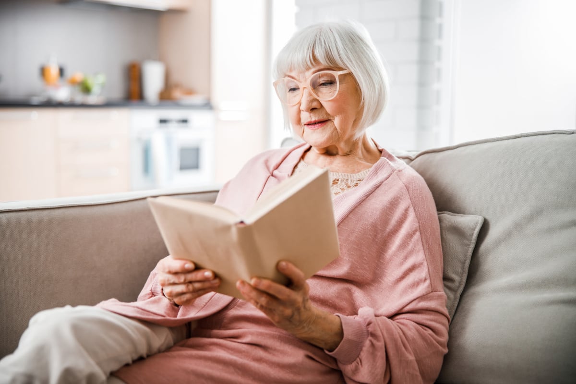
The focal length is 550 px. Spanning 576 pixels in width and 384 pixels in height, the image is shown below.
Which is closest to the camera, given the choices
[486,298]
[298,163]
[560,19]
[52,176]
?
[486,298]

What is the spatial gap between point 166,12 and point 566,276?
428cm

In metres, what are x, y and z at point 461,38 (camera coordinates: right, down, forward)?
(0.93, -0.82, 2.98)

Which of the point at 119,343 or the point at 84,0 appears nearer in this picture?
the point at 119,343

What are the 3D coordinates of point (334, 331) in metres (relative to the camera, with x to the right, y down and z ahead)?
(0.09, 0.27, 1.06)

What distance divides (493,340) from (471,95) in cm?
211

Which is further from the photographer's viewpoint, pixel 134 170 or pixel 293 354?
pixel 134 170

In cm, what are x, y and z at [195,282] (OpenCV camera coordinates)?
(-17, 16, 100)

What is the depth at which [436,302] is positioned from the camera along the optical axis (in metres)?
1.17

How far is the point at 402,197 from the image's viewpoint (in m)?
1.28

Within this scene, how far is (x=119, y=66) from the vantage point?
4.61 metres

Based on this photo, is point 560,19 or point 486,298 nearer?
point 486,298

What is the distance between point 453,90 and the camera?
124 inches

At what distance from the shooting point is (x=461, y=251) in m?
1.31

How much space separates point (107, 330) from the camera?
103 centimetres

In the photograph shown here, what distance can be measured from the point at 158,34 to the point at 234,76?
2.92 feet

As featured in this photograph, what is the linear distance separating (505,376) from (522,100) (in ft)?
6.58

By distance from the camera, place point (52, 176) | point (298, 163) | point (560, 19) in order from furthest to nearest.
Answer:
point (52, 176) > point (560, 19) > point (298, 163)

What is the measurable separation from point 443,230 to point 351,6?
2.71 m

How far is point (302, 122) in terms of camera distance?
4.76ft

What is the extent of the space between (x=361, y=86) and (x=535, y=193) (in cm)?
48

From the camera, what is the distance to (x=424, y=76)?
3484 millimetres

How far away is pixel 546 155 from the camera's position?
1292 millimetres
